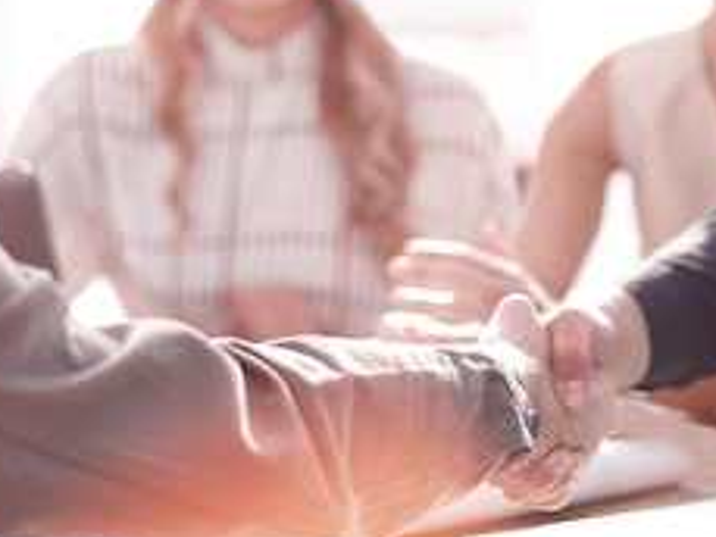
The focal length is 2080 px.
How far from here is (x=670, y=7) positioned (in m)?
5.41

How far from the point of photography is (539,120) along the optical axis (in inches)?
208

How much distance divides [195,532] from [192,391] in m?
0.08

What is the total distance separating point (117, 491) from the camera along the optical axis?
101cm

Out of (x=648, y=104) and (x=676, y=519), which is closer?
(x=676, y=519)

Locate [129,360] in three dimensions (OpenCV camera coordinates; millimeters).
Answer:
(-111, 45, 1021)

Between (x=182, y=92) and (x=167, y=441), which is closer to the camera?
(x=167, y=441)

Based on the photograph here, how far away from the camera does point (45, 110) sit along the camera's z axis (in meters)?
3.15

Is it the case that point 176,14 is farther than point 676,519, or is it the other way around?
point 176,14

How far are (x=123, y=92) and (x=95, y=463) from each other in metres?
2.20

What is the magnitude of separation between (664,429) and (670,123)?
864mm

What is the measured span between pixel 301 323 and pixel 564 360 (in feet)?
3.73

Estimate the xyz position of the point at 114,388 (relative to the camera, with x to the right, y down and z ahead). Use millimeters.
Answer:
(-117, 58, 1007)

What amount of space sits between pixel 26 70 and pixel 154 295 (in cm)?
239

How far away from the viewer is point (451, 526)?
171 cm

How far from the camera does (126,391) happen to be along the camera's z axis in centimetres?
101

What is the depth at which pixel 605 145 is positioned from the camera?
300 cm

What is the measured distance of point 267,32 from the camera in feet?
10.5

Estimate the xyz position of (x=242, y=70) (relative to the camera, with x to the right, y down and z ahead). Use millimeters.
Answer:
(-178, -306, 3196)

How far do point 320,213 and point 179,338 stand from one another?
6.82 ft

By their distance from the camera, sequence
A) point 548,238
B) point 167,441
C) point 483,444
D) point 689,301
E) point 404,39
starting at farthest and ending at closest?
point 404,39 → point 548,238 → point 689,301 → point 483,444 → point 167,441

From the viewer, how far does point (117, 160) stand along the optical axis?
3.14 metres

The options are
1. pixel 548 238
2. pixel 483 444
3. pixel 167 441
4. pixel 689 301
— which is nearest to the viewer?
pixel 167 441
